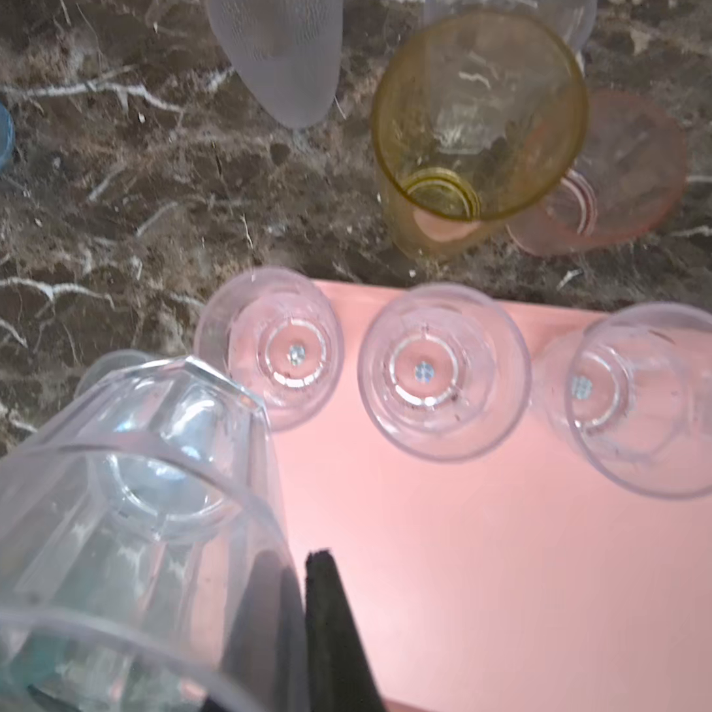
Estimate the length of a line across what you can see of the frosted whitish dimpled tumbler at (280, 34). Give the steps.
Real size ~ 7.4 cm
Edge pixels: (214, 34), (341, 34)
Size in pixels = 341 - 214 = 127 px
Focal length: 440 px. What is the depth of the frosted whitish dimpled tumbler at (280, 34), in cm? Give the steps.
Depth = focal length * real size / size in pixels = 440 * 7.4 / 127 = 25.6 cm
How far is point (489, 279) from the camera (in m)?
0.307
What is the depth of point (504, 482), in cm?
29.4
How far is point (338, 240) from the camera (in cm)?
32.8
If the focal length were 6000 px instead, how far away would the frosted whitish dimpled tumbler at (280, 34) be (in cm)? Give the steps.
Depth = focal length * real size / size in pixels = 6000 * 7.4 / 127 = 349.6 cm
